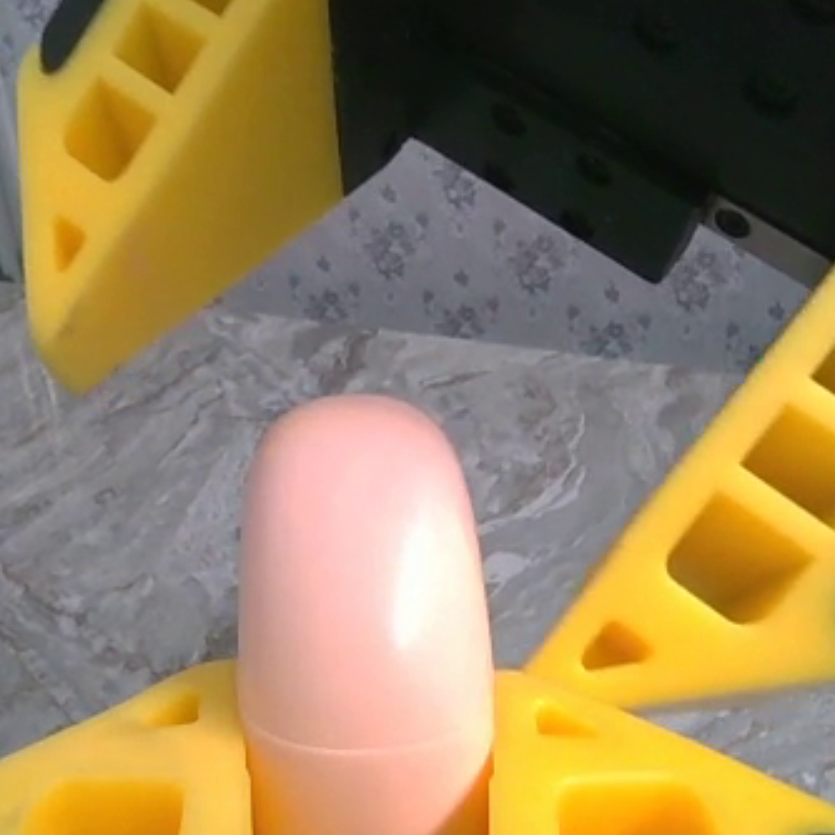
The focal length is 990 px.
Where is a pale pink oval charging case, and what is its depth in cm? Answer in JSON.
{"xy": [364, 665], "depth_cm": 7.0}
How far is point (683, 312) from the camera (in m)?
0.736
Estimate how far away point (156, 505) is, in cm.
57.3
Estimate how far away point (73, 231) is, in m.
0.125
